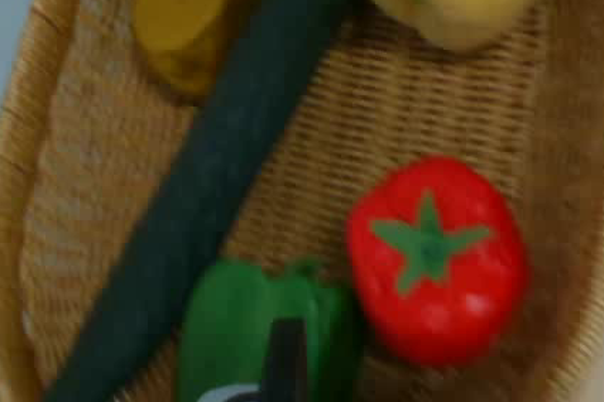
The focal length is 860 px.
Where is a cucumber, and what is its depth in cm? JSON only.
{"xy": [176, 239], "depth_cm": 35.5}
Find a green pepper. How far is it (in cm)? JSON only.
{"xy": [236, 300], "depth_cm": 33.3}
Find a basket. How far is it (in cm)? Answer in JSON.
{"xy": [540, 111], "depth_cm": 37.8}
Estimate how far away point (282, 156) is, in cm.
41.0
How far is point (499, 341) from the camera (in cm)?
34.0
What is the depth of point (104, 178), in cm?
41.7
